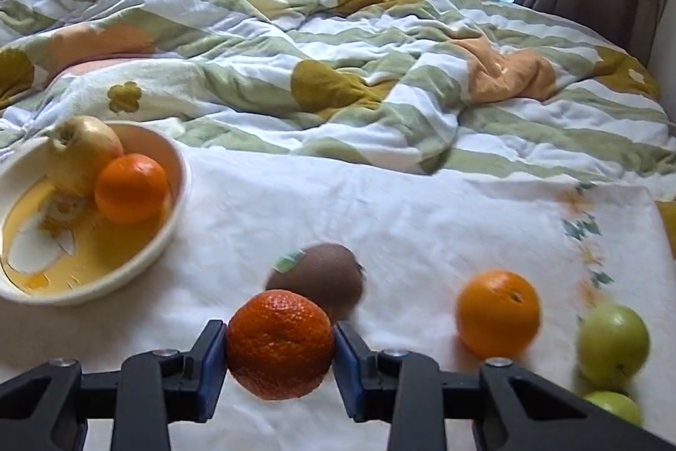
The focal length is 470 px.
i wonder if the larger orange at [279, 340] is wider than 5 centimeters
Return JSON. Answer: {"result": false}
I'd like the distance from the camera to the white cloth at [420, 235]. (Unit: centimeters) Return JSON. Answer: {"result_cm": 34.3}
